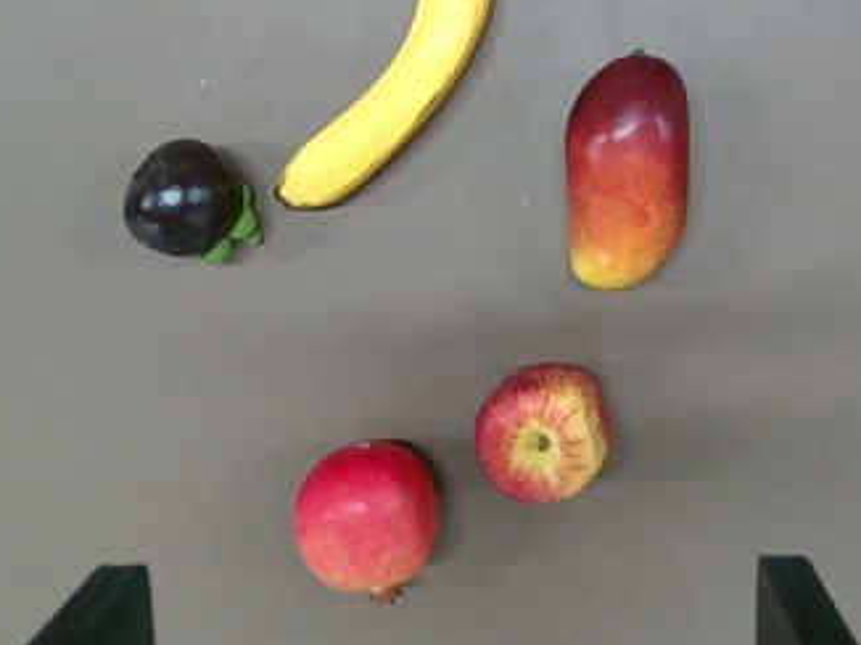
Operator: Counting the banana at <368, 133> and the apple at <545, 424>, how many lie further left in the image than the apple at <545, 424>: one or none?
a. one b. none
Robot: a. one
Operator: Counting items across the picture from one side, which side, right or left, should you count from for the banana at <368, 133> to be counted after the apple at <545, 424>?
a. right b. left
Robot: a. right
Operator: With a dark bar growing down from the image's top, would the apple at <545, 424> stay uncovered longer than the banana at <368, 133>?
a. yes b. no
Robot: a. yes
